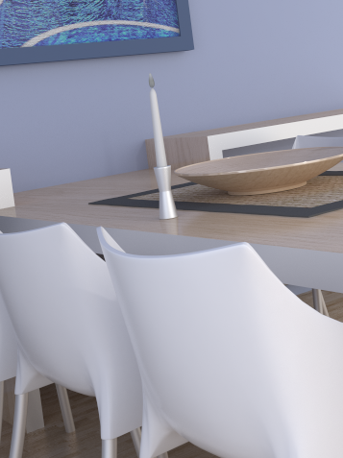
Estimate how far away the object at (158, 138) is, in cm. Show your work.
Edges: (150, 74), (168, 218)
Physical span ≈ 34.5 cm
Apparent span = √((168 − 150)² + (218 − 74)²) = 145 px
Focal length ≈ 850 px
Depth = focal length × physical span ÷ apparent span = 850 × 34.5 ÷ 145 = 202.2 cm
